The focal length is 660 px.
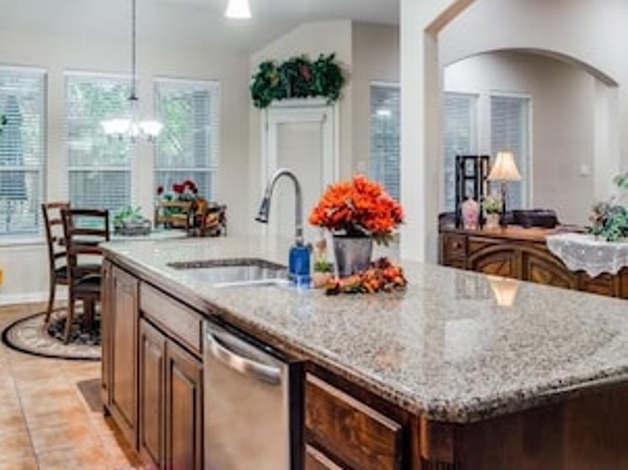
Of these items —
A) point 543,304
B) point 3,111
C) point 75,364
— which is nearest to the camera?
point 543,304

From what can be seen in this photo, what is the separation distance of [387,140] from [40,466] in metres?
5.09

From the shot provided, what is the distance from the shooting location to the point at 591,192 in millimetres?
8397

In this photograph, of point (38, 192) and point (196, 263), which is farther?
point (38, 192)

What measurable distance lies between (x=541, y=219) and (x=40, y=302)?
494 centimetres

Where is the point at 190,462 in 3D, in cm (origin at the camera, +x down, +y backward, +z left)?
(76, -230, 42)

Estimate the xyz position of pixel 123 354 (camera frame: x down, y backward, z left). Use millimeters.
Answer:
(560, -3194, 917)

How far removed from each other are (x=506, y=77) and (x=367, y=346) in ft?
23.7

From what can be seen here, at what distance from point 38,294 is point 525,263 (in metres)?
4.76

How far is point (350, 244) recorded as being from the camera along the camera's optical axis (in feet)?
7.22

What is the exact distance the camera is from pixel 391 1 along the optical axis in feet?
20.5

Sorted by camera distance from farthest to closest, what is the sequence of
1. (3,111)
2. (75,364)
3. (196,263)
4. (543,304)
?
(3,111)
(75,364)
(196,263)
(543,304)

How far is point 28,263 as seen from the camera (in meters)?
6.71

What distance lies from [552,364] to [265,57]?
6.70 m

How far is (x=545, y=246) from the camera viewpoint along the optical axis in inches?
194

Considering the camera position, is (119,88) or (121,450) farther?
(119,88)

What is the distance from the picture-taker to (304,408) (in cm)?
161

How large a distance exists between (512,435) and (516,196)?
718 centimetres

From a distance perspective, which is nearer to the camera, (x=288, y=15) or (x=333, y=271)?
(x=333, y=271)

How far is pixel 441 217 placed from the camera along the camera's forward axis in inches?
240

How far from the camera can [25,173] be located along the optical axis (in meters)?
6.74

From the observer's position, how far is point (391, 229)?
7.35 ft

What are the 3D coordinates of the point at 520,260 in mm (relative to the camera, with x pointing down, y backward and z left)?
(173, -5095, -1555)
